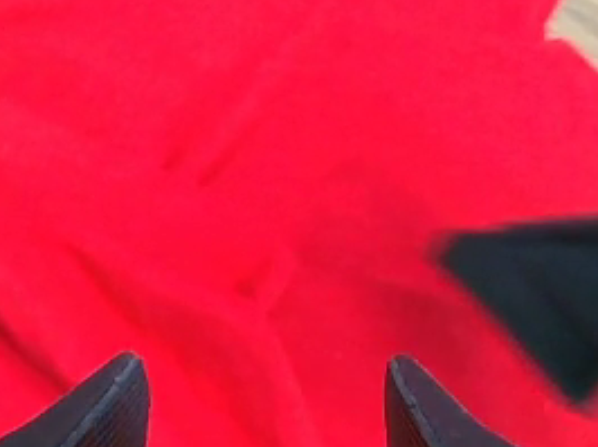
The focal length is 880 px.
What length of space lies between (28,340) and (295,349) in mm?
110

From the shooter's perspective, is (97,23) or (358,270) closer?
(97,23)

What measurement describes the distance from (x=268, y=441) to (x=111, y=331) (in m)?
0.077

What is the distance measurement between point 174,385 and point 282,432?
0.047 metres

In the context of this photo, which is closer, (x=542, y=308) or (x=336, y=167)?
(x=542, y=308)

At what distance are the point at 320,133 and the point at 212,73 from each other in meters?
0.054

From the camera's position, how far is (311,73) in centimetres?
39.5

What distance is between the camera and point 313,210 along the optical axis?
0.381 m

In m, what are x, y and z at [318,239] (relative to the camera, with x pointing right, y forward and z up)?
(0.008, 0.380, -0.007)

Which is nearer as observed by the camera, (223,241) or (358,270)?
(223,241)

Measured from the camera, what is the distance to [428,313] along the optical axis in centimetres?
39.9

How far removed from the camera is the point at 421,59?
42.5 cm

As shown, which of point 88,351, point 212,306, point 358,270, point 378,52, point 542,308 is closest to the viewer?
point 542,308

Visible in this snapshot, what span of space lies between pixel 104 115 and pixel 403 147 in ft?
0.460

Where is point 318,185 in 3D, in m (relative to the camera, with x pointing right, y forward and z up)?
(0.008, 0.385, 0.016)

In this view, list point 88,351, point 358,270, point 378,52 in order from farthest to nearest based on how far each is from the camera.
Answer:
point 378,52 → point 358,270 → point 88,351

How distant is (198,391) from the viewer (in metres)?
0.342

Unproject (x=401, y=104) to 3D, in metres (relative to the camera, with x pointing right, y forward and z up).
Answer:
(0.048, 0.414, 0.055)

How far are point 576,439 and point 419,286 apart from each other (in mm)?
114

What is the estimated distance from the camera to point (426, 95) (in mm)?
421

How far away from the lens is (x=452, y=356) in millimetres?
401

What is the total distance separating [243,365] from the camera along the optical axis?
1.145 ft

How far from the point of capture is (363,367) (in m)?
0.378
